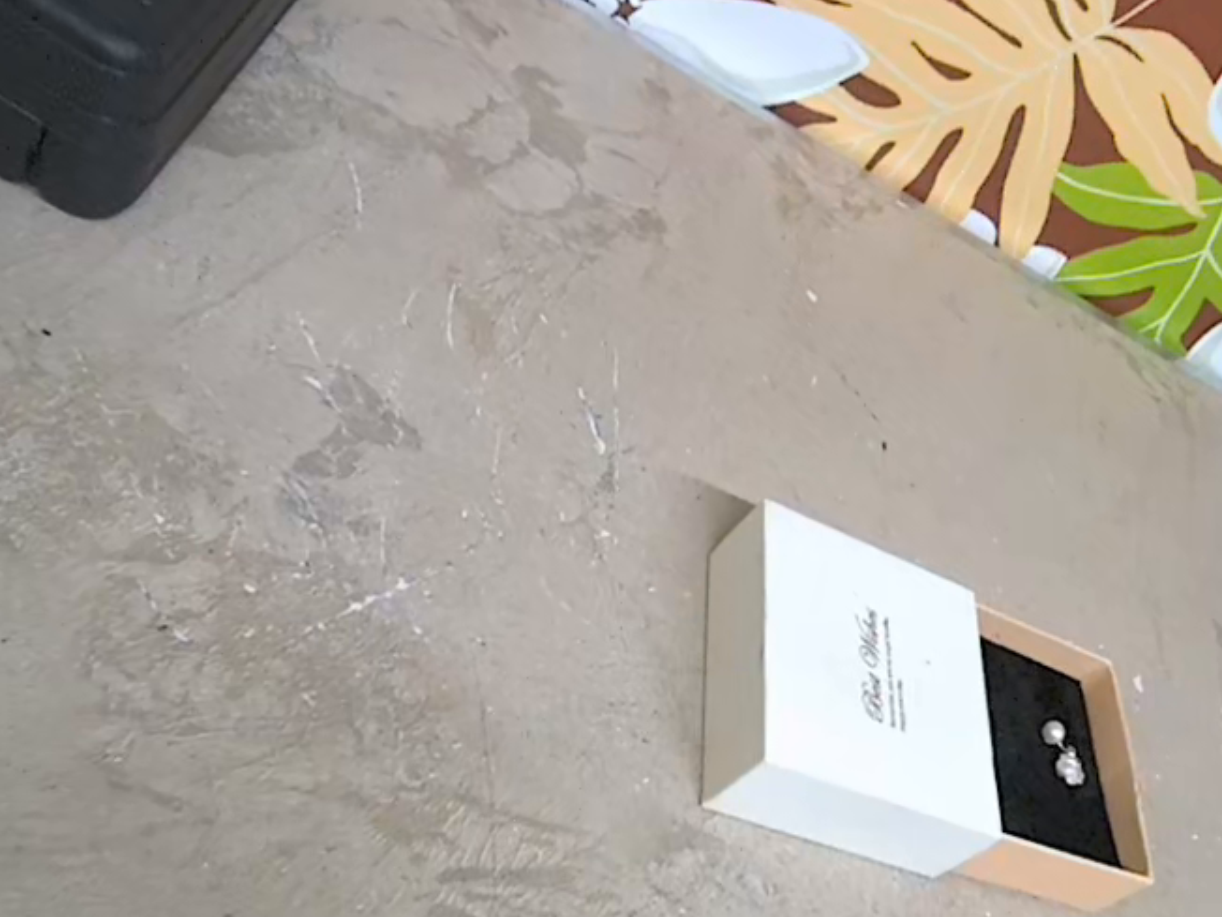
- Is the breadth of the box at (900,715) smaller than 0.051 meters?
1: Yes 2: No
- 2
